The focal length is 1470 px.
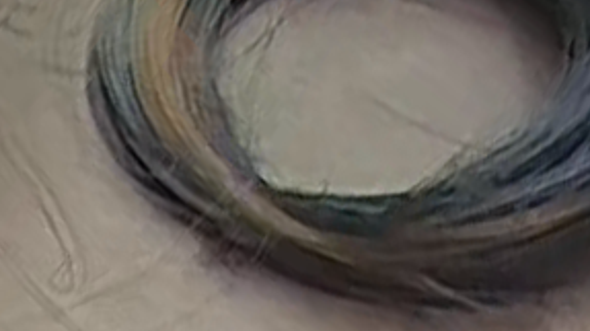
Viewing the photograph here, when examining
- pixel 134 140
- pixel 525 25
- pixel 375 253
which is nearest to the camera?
pixel 375 253

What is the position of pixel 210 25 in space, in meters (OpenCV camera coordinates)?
(-0.050, -0.083, 0.871)

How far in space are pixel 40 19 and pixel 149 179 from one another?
0.168 m

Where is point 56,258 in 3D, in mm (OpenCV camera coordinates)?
(-125, 48, 764)

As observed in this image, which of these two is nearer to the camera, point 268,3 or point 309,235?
point 309,235

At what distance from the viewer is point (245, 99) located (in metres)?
0.849

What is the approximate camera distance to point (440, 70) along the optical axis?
0.899 meters

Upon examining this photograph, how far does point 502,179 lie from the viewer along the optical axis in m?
0.729

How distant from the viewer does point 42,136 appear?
0.835 metres

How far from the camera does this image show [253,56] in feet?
2.848

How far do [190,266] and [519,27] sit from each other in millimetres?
274

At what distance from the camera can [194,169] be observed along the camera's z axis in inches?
30.80

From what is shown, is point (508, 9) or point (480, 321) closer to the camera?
point (480, 321)

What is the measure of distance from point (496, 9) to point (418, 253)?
25.5 centimetres

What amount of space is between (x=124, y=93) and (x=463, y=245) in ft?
0.748

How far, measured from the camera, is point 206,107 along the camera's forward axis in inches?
32.57

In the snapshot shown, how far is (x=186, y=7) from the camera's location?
871 mm

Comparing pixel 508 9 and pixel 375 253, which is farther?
pixel 508 9

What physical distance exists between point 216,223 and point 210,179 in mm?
23

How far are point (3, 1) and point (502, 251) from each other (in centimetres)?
38.3

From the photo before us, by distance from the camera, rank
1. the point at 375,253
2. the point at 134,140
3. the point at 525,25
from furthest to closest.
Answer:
the point at 525,25, the point at 134,140, the point at 375,253

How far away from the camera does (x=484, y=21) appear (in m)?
0.918

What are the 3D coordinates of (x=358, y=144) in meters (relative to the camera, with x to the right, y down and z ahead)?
(0.036, -0.012, 0.840)
